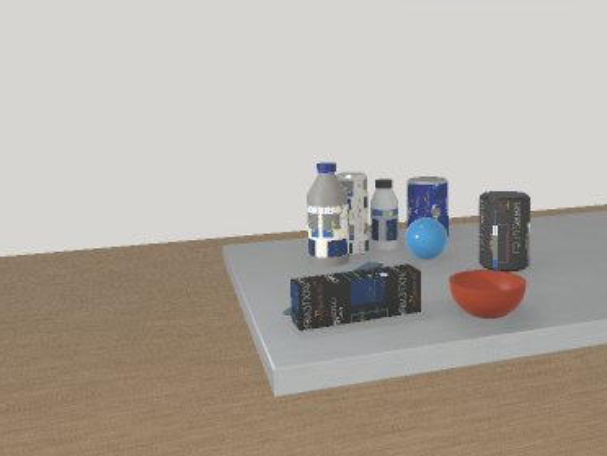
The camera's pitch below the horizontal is 12 deg.
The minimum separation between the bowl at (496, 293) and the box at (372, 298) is 3.4 cm.
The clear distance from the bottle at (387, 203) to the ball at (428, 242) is 5.1 cm.
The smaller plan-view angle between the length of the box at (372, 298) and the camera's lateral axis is 16 deg.
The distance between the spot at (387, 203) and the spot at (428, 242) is 12.3 cm.
